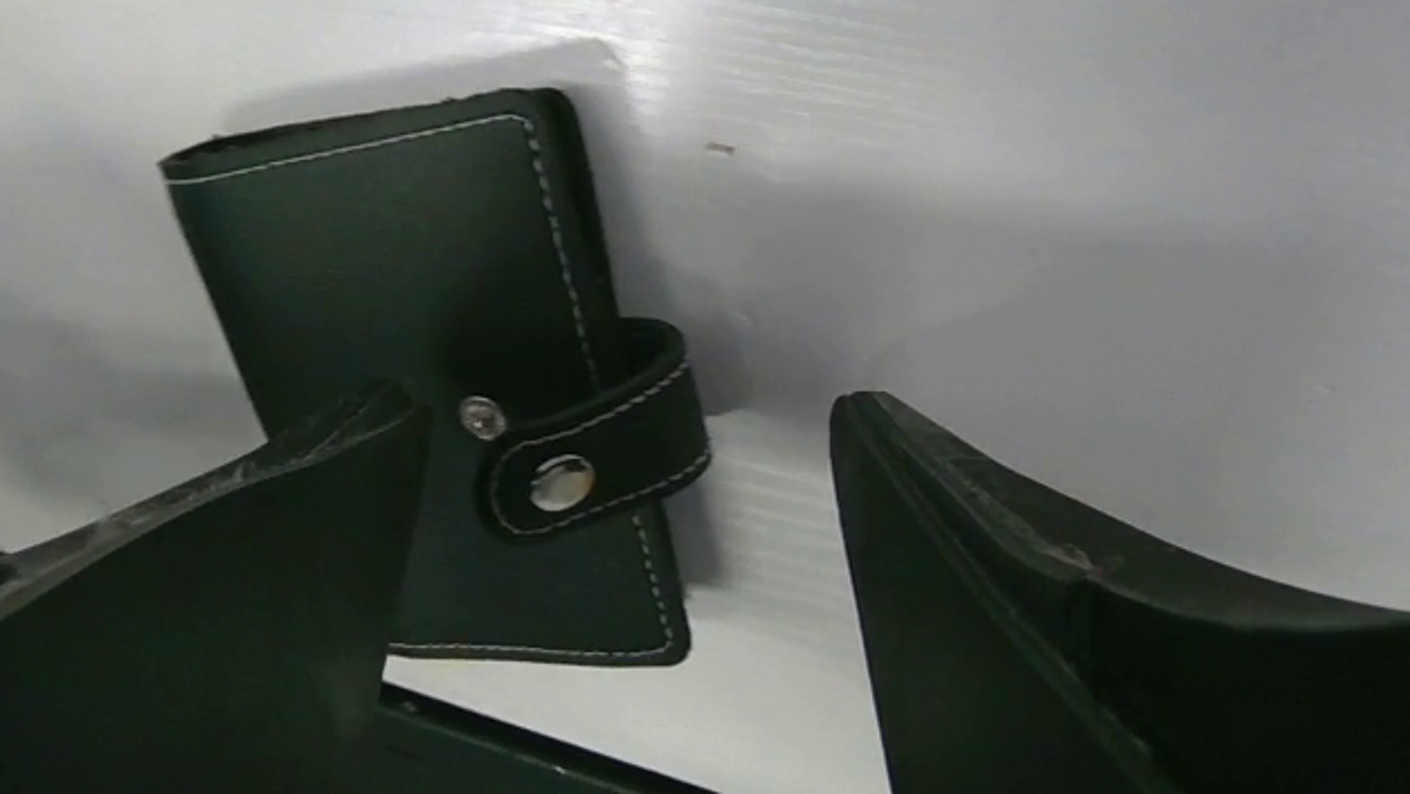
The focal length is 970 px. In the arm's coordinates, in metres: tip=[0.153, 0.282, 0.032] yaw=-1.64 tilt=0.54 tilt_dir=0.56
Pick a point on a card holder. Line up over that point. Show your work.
Card holder: pixel (392, 230)
Going straight down, the gripper lands at: (623, 407)
Error right in the picture ≈ -0.041 m
Error up in the picture ≈ 0.022 m
Picture right, in the arm's axes = (cos(yaw), sin(yaw)) = (cos(-1.64), sin(-1.64)) = (-0.069, -0.998)
Picture up, in the arm's axes = (-sin(yaw), cos(yaw)) = (0.998, -0.069)
Move = error right * picture right + error up * picture up = -0.041 * (-0.069, -0.998) + 0.022 * (0.998, -0.069) = (0.025, 0.039) m
Target = tip + move = (0.153, 0.282) + (0.025, 0.039) = (0.178, 0.321) m
Distance to move = sqrt(0.025^2 + 0.039^2) = 0.046 m
Lined up already (within 0.02 m)? 0.046 >= 0.02, so no
